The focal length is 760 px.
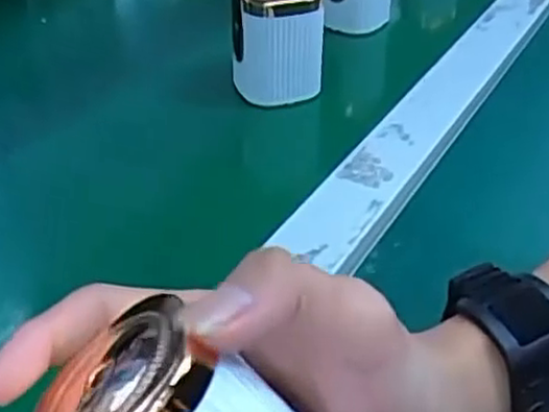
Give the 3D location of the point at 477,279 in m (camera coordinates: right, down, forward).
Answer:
(0.075, 0.027, 0.282)

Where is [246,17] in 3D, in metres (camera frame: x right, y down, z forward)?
(-0.017, -0.115, 0.454)

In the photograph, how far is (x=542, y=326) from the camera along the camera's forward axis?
26.5 cm

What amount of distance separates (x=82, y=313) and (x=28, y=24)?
0.545m

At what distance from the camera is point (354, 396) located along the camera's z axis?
222mm

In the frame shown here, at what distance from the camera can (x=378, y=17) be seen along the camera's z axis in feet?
1.878

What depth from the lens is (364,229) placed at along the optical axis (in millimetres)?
381

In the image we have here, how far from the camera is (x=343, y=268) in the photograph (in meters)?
0.364

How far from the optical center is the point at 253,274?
0.661 feet

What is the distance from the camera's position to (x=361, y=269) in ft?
1.205

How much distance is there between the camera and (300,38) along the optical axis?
0.465 meters

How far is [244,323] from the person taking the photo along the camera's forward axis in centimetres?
18.9

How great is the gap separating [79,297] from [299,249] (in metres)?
0.148

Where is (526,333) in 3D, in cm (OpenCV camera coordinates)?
(8.6, 4.3, 26.2)
